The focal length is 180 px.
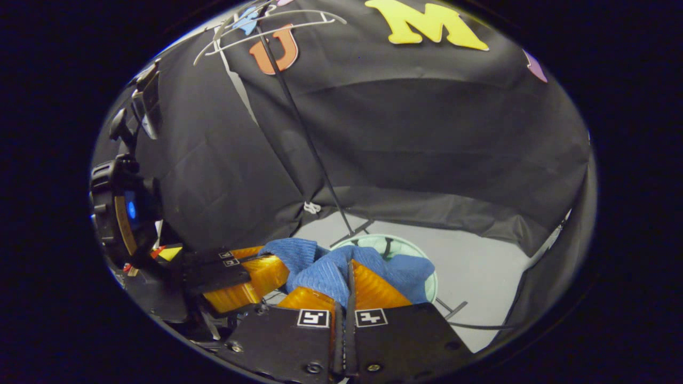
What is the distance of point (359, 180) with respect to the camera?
89.3 cm

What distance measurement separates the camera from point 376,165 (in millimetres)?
765

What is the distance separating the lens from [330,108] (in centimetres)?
61.8

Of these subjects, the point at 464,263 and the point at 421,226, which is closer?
the point at 464,263

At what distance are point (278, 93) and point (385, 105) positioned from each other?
0.538 m

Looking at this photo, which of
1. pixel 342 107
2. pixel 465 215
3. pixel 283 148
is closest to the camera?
pixel 342 107

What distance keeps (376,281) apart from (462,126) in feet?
2.100

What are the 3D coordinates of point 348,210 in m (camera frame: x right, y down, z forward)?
(0.037, 0.108, 1.148)

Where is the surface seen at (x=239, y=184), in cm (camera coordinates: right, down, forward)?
(-61.7, -8.2, 87.2)

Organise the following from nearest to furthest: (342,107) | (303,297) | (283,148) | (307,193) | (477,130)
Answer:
1. (303,297)
2. (477,130)
3. (342,107)
4. (283,148)
5. (307,193)

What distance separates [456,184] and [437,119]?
0.373m

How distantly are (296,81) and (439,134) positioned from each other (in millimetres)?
643

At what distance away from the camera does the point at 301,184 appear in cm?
112.3

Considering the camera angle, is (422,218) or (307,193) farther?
(307,193)

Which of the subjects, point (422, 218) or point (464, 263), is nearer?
point (464, 263)

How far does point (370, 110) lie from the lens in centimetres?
55.9

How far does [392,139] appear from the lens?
627 mm

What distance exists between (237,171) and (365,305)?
101.3 centimetres

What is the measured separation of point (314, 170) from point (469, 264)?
3.557 feet

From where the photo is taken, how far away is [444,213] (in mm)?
818

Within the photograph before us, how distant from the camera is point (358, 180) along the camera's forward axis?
898 mm

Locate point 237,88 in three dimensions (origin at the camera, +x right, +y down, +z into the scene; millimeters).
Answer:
(-609, -701, 635)

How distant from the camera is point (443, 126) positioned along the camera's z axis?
49.1 centimetres
